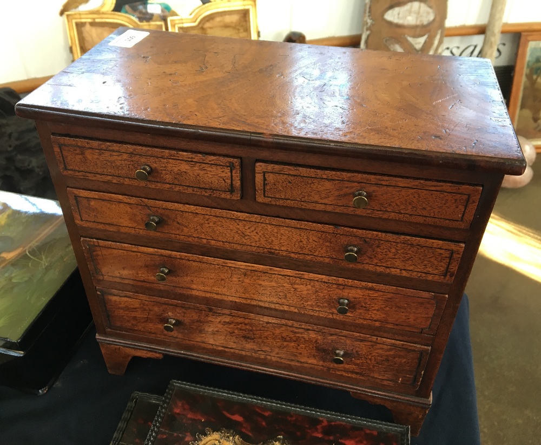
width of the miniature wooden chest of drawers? 12.7 inches
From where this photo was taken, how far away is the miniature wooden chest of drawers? 20.6 inches
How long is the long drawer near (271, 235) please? 11.3 inches
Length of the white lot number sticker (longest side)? 1.4 inches
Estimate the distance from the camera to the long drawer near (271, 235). 21.4 inches
